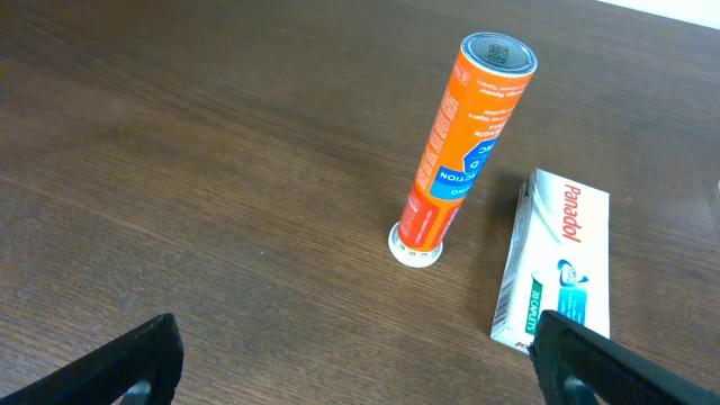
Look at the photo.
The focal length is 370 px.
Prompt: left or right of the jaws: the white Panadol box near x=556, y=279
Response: right

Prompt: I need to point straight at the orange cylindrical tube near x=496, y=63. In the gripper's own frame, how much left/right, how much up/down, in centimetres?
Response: right by 4.9 centimetres, up by 6.0 centimetres

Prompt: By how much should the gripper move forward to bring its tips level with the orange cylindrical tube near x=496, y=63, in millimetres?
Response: approximately 67 millimetres

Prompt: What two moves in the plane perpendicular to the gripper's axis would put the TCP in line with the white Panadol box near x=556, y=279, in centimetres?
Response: right by 11.0 centimetres, down by 5.6 centimetres

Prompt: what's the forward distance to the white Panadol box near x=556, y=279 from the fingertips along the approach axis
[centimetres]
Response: approximately 9.4 centimetres

